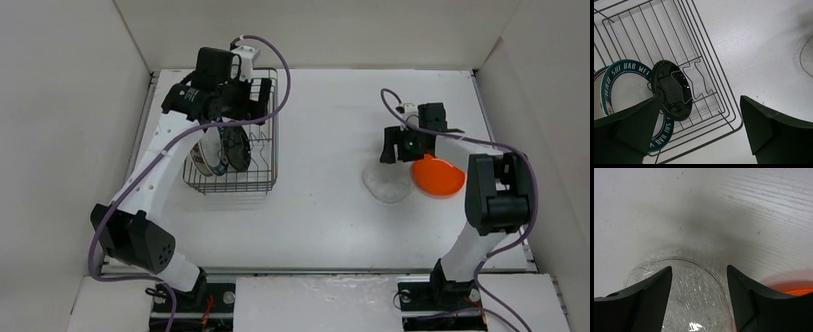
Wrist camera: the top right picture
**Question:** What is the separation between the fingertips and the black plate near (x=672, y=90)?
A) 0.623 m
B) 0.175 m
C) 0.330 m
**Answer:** B)

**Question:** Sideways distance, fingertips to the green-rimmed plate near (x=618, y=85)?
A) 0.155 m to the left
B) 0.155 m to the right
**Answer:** A)

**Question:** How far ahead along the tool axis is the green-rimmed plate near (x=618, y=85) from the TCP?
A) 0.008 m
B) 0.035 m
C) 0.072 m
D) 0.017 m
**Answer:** C)

